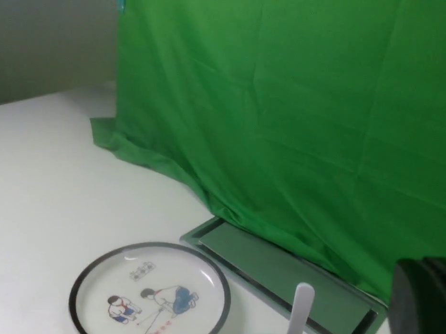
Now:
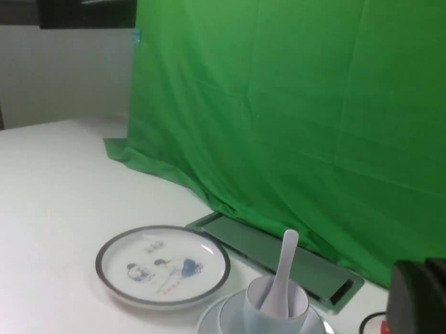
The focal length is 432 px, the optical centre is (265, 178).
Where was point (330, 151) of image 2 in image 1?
[353, 158]
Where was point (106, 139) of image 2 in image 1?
[93, 120]
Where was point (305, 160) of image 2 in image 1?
[321, 165]
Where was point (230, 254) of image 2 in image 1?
[230, 277]
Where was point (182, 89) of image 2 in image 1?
[176, 69]
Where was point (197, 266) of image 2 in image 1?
[191, 297]
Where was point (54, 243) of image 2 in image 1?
[23, 270]
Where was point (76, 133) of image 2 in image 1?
[59, 111]
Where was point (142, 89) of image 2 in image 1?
[130, 66]
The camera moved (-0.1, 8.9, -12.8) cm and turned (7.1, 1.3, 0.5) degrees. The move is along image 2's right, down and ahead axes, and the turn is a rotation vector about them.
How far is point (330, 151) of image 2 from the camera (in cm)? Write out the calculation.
Match in image 1: (353, 158)
Lens distortion: small
With the camera's turn undone = (353, 158) rotated by (-7.1, -1.3, -0.5) degrees = (343, 211)
Disparity in y = 211 − 151 = 60 px
Pixels from centre = 211 − 178 = 33 px
Depth = (focal length × move down − pixels from centre × move ahead) ÷ disparity = (432 × 8.9 − 33 × (-12.8)) ÷ 60 = (3844.8 − (-422.4)) ÷ 60 = 4267.2 ÷ 60 = 71.1 cm
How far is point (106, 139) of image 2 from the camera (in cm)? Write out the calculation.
Match in image 1: (93, 120)
Lens distortion: small
With the camera's turn undone = (93, 120) rotated by (-7.1, -1.3, -0.5) degrees = (83, 175)
Disparity in y = 175 − 139 = 36 px
Pixels from centre = 175 − 178 = -3 px
Depth = (focal length × move down − pixels from centre × move ahead) ÷ disparity = (432 × 8.9 − (-3) × (-12.8)) ÷ 36 = (3844.8 − 38.4) ÷ 36 = 3806.4 ÷ 36 = 105.7 cm
